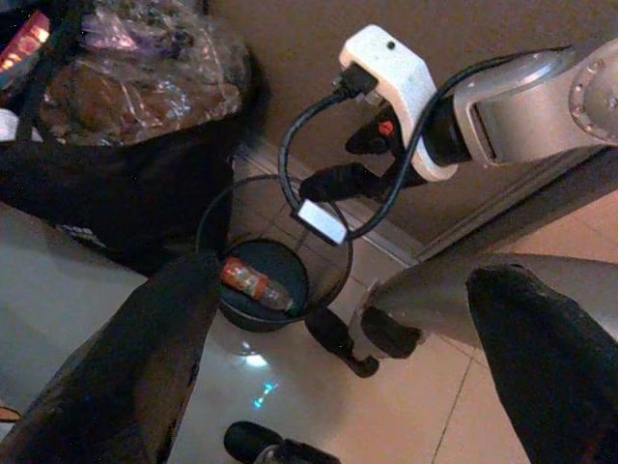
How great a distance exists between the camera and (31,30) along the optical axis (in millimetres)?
575

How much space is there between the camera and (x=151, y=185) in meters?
0.613

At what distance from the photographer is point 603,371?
0.063 m

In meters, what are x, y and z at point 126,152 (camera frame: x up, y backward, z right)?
(0.111, -0.547, -0.262)

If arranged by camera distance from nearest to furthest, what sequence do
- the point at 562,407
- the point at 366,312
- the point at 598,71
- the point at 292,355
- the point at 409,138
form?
the point at 562,407 < the point at 598,71 < the point at 409,138 < the point at 366,312 < the point at 292,355

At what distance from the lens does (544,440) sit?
0.238ft

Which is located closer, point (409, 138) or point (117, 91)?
point (409, 138)

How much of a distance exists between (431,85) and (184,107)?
41.2 centimetres

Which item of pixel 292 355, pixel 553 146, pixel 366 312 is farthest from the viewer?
pixel 292 355

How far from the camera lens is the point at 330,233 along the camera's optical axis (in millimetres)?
234

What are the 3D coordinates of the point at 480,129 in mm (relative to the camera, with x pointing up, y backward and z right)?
(64, -244, 103)

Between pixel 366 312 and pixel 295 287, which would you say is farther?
pixel 295 287

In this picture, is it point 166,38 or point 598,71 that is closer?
point 598,71

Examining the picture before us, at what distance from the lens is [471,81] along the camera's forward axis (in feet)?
0.805

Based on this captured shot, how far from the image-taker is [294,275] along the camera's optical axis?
2.621 feet

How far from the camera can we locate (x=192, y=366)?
0.087 metres

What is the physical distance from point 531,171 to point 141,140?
563 mm

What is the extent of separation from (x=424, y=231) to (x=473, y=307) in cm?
77.8

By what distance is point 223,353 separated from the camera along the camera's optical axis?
756 millimetres

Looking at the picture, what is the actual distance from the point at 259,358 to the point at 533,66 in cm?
68.4

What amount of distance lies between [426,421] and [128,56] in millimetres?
832

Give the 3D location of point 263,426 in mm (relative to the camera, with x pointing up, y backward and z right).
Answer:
(-359, -725, -93)

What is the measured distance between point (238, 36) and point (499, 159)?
1.973ft
